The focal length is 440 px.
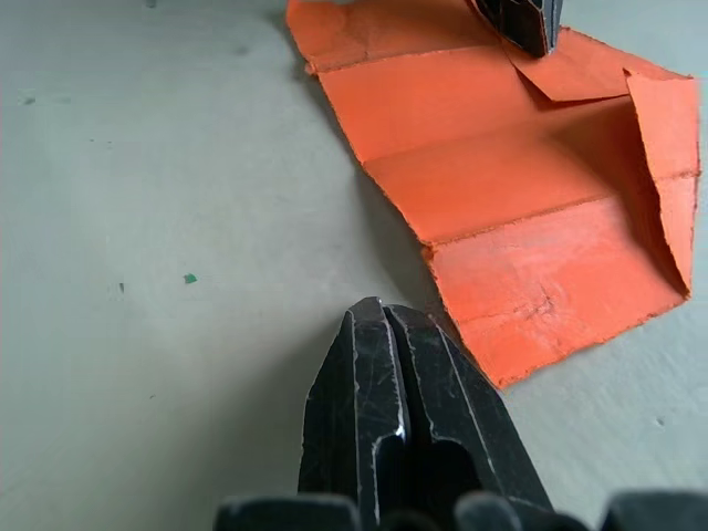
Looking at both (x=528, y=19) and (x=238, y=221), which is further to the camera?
(x=528, y=19)

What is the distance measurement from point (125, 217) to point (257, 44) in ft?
0.27

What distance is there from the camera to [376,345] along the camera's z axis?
0.239 ft

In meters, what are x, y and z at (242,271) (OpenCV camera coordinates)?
(-0.029, 0.002, 0.112)

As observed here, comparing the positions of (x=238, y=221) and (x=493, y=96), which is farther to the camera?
(x=493, y=96)

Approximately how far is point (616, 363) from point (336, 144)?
0.324 ft

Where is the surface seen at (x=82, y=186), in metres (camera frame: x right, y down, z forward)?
(-0.076, -0.021, 0.120)

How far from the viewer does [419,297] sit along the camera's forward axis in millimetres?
110

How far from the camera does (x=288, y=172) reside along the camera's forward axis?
130mm

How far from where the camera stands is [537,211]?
4.64 inches

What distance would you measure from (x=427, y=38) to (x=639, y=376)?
132 millimetres

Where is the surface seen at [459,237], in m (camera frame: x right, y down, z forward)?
(0.027, -0.006, 0.110)

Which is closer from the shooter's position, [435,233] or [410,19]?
[435,233]

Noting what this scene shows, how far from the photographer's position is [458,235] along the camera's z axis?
11.0cm

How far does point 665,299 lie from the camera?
113 mm

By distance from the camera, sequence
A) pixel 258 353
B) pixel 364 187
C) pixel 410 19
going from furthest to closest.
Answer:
pixel 410 19 → pixel 364 187 → pixel 258 353

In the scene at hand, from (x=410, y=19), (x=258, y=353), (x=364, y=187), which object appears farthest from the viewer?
(x=410, y=19)

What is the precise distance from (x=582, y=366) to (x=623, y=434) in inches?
0.65

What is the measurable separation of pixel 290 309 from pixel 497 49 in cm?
12.6

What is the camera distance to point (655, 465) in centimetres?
9.4

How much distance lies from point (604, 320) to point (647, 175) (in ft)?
0.17

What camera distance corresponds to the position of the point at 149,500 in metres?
0.09

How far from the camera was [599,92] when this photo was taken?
15.2 cm
